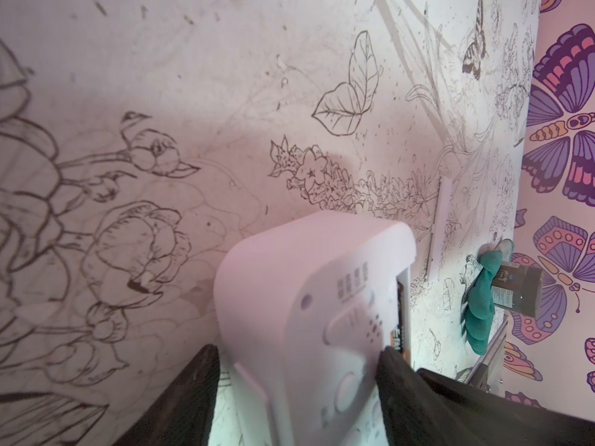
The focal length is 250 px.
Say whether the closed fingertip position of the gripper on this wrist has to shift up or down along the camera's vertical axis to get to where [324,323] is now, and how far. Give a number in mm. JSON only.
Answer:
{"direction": "up", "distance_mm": 22}

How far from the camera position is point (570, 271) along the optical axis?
1.615ft

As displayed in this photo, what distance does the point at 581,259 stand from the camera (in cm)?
48.1

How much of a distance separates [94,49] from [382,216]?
162mm

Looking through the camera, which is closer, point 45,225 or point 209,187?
point 45,225

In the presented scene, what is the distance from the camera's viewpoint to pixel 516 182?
1.593 feet

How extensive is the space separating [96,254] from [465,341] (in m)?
0.44

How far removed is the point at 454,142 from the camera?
9.84 inches

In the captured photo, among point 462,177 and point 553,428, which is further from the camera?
point 462,177

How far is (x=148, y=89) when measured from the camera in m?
0.08

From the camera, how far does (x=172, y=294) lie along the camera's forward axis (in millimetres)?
89

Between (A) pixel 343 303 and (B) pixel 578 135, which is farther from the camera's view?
(B) pixel 578 135

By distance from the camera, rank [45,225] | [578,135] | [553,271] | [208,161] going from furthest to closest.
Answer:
[553,271] → [578,135] → [208,161] → [45,225]

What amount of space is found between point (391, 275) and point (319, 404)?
0.154ft

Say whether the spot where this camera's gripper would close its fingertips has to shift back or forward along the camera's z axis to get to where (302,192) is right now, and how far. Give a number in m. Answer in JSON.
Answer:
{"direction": "forward", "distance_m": 0.027}

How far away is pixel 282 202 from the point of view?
116 mm

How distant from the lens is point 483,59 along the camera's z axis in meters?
0.28

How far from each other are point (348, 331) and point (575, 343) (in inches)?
27.57

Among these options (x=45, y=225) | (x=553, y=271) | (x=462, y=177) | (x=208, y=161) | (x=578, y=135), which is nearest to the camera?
(x=45, y=225)

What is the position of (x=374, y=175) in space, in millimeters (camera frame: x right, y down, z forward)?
(50, -29, 163)

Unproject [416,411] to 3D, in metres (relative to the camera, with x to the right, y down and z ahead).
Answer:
(0.032, 0.047, 0.067)

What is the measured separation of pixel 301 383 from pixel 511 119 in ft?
1.70

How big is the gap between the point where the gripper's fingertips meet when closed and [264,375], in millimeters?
25

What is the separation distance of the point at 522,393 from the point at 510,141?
52.4 cm

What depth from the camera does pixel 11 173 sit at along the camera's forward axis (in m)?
0.06

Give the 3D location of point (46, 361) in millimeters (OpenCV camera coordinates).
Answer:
(-69, 35, 69)

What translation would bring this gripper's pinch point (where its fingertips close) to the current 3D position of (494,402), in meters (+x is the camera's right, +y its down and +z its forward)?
(0.082, 0.021, 0.009)
